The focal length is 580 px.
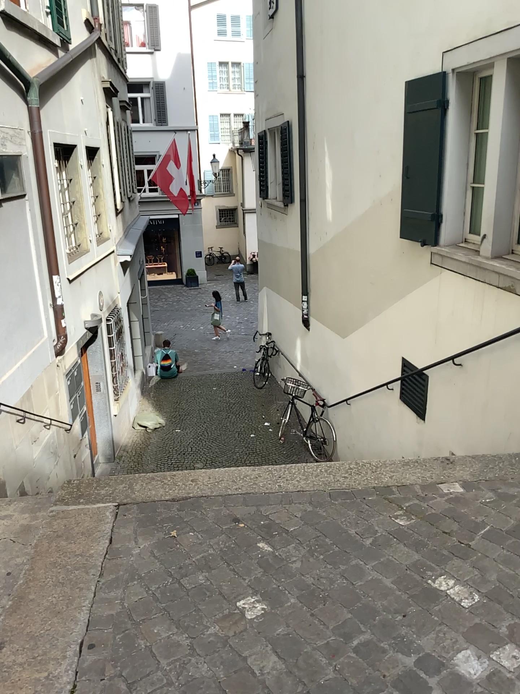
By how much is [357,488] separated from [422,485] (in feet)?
1.08

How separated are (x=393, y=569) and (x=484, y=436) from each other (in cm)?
265

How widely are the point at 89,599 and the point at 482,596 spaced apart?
4.75 ft

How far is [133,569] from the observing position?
2.33m

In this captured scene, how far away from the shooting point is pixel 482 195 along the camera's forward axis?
170 inches

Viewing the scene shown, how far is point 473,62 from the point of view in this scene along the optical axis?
4105 millimetres

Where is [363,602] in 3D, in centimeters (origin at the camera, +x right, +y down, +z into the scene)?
(38, 95, 209)

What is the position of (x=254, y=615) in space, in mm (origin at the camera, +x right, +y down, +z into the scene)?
(-15, 978, 2043)

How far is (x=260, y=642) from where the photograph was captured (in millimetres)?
1923

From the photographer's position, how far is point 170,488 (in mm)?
2963

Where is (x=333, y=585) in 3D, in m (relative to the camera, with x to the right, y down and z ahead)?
(0.28, 0.93, 2.18)

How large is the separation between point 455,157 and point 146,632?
153 inches

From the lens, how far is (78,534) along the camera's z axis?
101 inches

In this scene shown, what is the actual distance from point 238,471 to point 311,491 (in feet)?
1.43

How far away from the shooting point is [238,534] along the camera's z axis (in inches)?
100

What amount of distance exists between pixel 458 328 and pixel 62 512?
3.26 meters

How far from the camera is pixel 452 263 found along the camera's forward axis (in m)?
4.54

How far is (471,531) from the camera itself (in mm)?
2465
